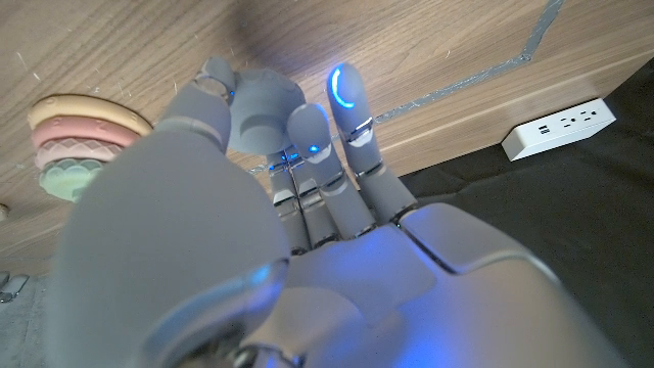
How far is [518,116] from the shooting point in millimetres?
410

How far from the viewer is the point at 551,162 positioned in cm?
46.2

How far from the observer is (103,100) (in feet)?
0.694

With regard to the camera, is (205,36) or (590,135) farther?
(590,135)

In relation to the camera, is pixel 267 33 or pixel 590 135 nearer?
pixel 267 33

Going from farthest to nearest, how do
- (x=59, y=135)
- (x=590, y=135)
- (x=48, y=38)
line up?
(x=590, y=135) → (x=59, y=135) → (x=48, y=38)

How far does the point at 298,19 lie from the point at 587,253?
0.575m

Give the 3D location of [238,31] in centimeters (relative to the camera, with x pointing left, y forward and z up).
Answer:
(6.7, 18.4, 11.7)

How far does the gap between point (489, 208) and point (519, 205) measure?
0.164 feet

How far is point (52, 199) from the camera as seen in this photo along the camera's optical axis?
0.338m

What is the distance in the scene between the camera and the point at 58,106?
0.641 ft

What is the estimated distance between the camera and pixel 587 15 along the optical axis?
24.4 cm

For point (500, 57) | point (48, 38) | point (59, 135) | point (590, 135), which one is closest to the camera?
point (48, 38)

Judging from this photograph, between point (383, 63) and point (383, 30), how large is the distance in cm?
3.7

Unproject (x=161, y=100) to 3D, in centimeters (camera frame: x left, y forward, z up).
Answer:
(15.9, 22.7, 8.1)

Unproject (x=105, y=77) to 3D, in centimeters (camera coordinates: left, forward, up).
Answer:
(18.4, 19.5, 8.8)

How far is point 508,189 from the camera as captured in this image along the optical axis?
0.477 meters

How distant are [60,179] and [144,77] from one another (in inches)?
4.10

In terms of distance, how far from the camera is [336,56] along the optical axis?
8.81 inches

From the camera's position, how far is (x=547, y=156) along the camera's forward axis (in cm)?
46.7

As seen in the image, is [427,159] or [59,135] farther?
[427,159]

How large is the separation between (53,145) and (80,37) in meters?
0.086

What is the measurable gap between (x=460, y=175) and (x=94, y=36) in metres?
0.599
